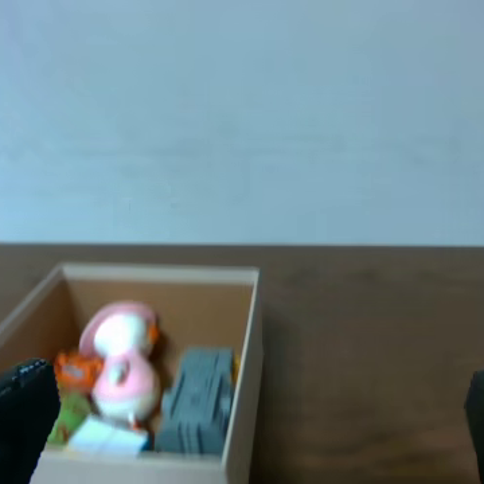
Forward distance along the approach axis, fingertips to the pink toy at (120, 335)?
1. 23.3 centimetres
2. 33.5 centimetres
1
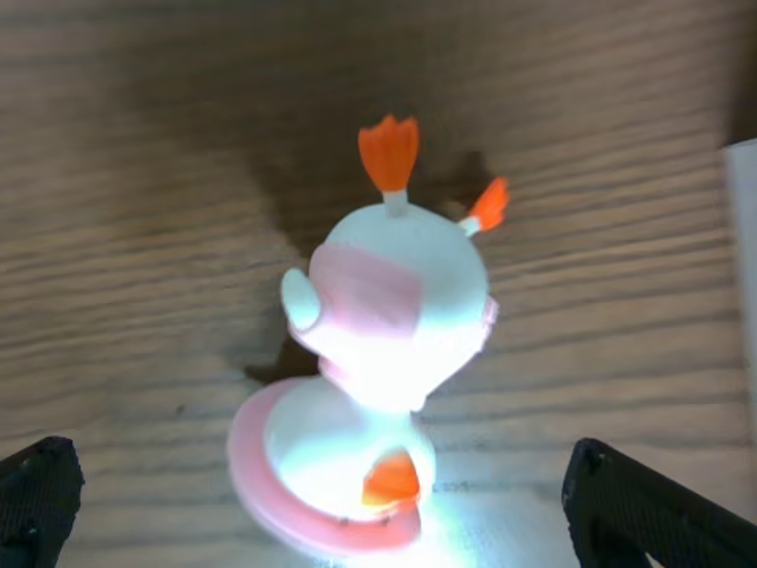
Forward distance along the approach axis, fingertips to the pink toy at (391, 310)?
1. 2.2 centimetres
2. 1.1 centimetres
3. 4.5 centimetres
3
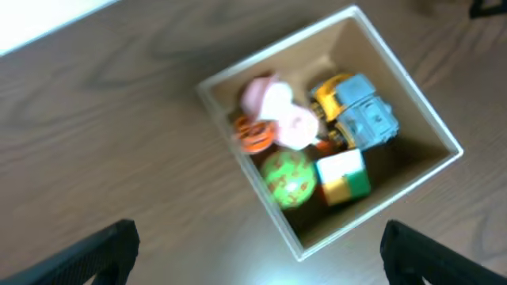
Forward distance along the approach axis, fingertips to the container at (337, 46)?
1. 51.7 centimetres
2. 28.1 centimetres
2
